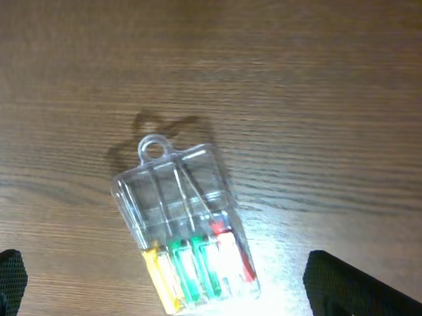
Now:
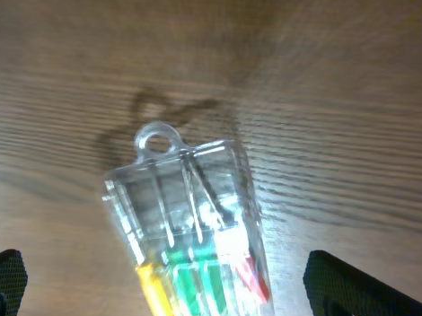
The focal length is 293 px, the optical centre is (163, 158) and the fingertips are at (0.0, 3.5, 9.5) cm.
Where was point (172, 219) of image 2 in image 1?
[170, 212]
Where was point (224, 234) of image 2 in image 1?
[212, 222]
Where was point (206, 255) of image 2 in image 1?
[199, 240]
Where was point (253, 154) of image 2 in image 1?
[229, 156]
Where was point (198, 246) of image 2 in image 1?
[192, 233]
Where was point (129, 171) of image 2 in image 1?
[133, 174]
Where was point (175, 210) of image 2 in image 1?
[172, 206]
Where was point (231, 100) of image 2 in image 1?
[207, 115]
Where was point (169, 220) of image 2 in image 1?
[167, 213]
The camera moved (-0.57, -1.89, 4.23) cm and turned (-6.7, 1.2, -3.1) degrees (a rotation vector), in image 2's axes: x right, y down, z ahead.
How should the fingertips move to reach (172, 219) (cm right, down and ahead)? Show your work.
In image 1: (170, 212)
Lens distortion: small
Corrected for the turn = (170, 212) rotated by (6.7, -1.2, 3.1) degrees = (162, 177)
Parallax in y = 177 − 219 = -42 px
Pixels from centre = 177 − 158 = 19 px
Depth = (focal length × move down − pixels from centre × move ahead) / parallax = (293 × (-1.89) − 19 × 4.23) / (-42) = (-553.77 − 80.37) / (-42) = -634.14 / (-42) = 15.1 cm
Right of the camera = (x − centre x) × depth / focal length = (172 − 163) × 15.1 / 293 = 0.5 cm
Down from the camera = (y − centre y) × depth / focal length = (219 − 158) × 15.1 / 293 = 3.1 cm
From the fingertips = (right, down, depth) − fingertips = (0.5, 3.1, 15.1) − (0.0, 3.5, 9.5) = (0.5, -0.4, 5.6) cm
Between the fingers? no
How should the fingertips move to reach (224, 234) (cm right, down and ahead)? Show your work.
In image 1: (212, 222)
Lens distortion: small
Corrected for the turn = (212, 222) rotated by (6.7, -1.2, 3.1) degrees = (202, 189)
Parallax in y = 189 − 234 = -45 px
Pixels from centre = 189 − 158 = 31 px
Depth = (focal length × move down − pixels from centre × move ahead) / parallax = (293 × (-1.89) − 31 × 4.23) / (-45) = (-553.77 − 131.13) / (-45) = -684.9 / (-45) = 15.2 cm
Right of the camera = (x − centre x) × depth / focal length = (224 − 163) × 15.2 / 293 = 3.2 cm
Down from the camera = (y − centre y) × depth / focal length = (234 − 158) × 15.2 / 293 = 3.9 cm
From the fingertips = (right, down, depth) − fingertips = (3.2, 3.9, 15.2) − (0.0, 3.5, 9.5) = (3.2, 0.4, 5.7) cm
Between the fingers? no
